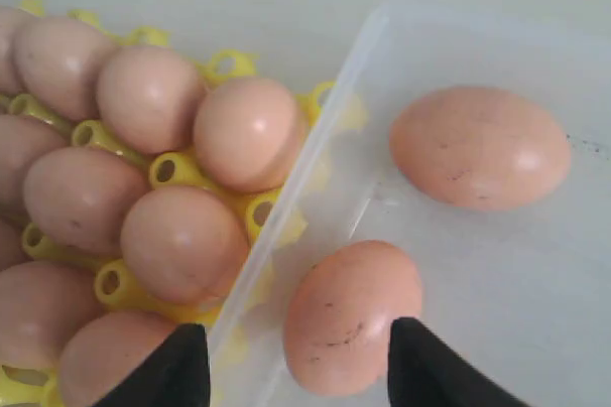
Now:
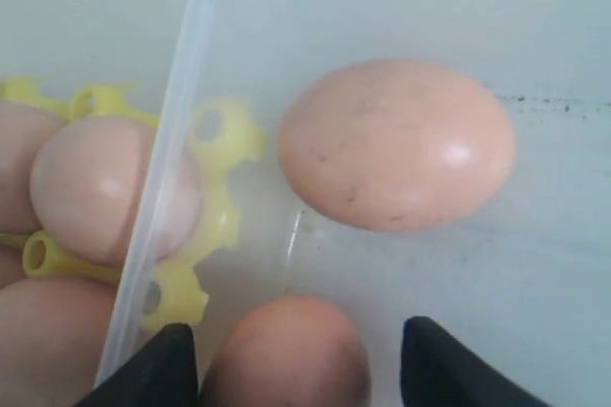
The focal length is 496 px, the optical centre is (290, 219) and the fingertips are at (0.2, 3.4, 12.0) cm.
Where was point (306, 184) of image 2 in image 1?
[415, 161]
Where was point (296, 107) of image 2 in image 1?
[417, 105]
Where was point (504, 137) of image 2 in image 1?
[565, 156]
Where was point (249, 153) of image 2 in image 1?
[356, 128]
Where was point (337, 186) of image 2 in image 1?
[446, 167]
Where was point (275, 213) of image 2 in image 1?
[356, 178]
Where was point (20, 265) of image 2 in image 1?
[146, 177]
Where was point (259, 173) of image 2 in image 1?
[355, 145]
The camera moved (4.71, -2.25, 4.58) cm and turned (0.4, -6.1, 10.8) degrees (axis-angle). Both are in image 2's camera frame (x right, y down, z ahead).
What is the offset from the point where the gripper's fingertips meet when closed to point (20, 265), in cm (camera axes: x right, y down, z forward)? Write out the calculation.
In image 1: (146, 177)
Lens distortion: small
Corrected for the turn = (146, 177) rotated by (-0.4, 6.1, -10.8) degrees = (197, 204)
Shift in x = 197 - 20 = 177 px
Pixels from centre = 197 - 290 = -93 px
Depth = (focal length * move right - pixels from centre * move ahead) / shift = (496 * 4.71 - (-93) * 4.58) / 177 = (2336.16 - (-425.94)) / 177 = 2762.1 / 177 = 15.6 cm
Right of the camera = (x - centre x) * depth / focal length = (20 - 290) * 15.6 / 496 = -8.5 cm
Down from the camera = (y - centre y) * depth / focal length = (265 - 219) * 15.6 / 496 = 1.4 cm
From the fingertips = (right, down, depth) - fingertips = (-8.5, 1.4, 15.6) - (0.2, 3.4, 12.0) = (-8.7, -2.0, 3.6) cm
Would the fingertips close on that exact spot? no
